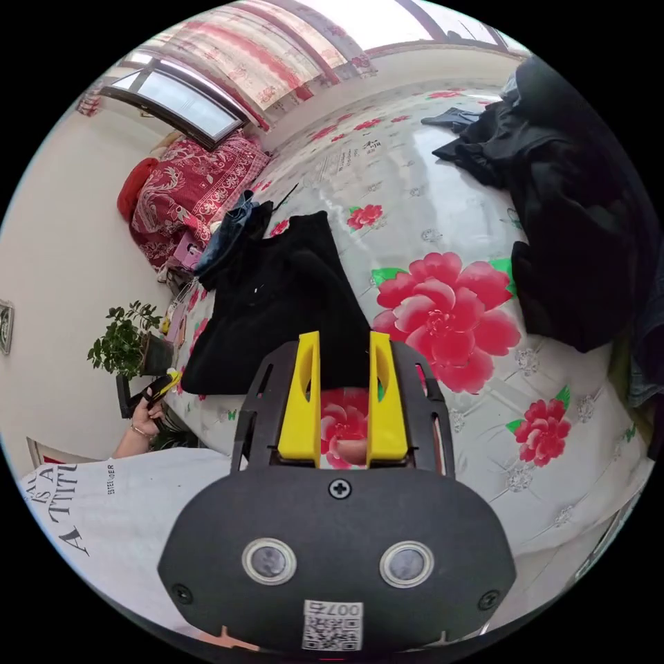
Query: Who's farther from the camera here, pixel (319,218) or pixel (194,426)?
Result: pixel (194,426)
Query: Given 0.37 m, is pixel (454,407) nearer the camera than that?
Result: yes
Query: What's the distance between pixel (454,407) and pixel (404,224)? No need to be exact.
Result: 0.33 m
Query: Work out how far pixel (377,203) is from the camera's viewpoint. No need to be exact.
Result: 0.38 m
